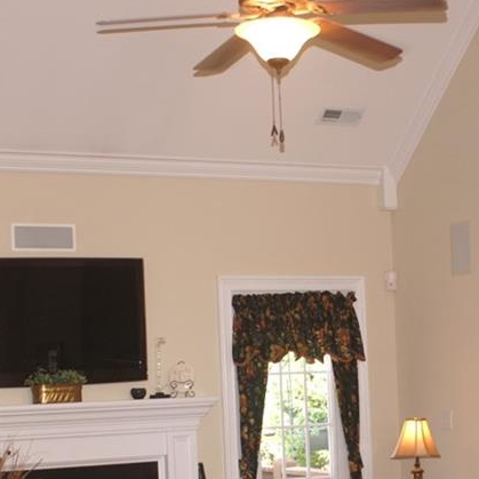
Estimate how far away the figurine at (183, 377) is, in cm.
719.9
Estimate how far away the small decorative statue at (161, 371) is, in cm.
712.6
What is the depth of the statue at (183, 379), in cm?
719.9
